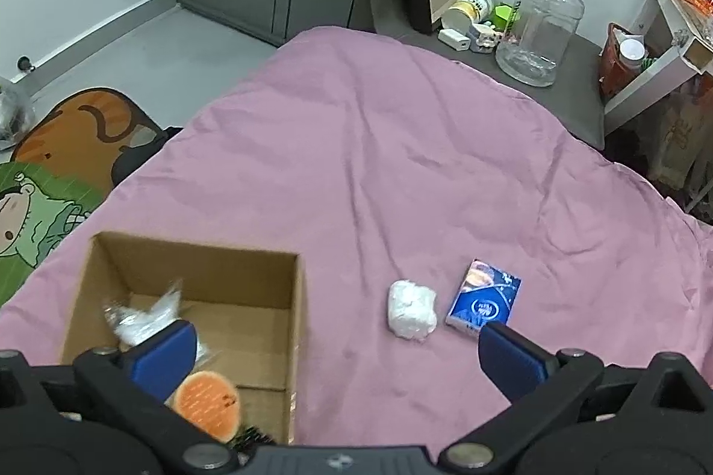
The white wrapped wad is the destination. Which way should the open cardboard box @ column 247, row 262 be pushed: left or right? Right.
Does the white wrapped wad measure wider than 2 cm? Yes.
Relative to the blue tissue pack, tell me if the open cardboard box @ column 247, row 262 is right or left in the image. Left.
